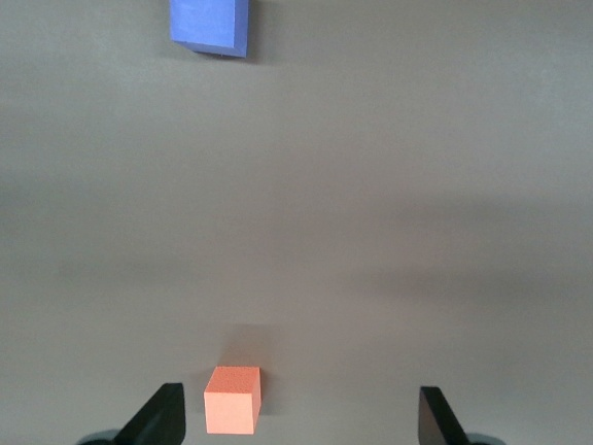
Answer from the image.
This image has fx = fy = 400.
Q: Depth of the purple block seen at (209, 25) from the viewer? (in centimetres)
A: Close to 36.8 cm.
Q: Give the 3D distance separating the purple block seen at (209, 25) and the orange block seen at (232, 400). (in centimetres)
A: I get 41.9 cm.
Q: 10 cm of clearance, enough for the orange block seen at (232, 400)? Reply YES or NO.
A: YES
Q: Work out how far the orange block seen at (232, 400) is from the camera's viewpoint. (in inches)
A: Estimated at 19.6 in.
